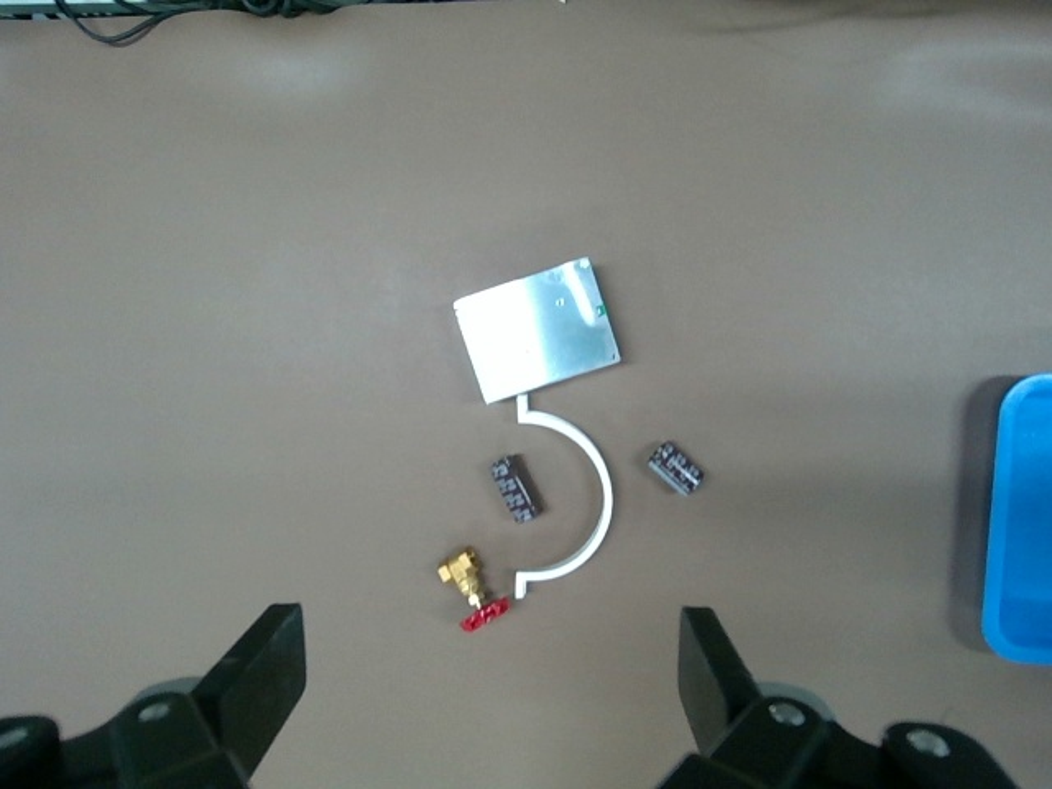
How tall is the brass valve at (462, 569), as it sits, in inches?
1.4 inches
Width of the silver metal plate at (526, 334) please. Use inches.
5.1 inches
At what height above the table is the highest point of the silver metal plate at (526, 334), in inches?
1.6 inches
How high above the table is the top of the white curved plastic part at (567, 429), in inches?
0.7 inches
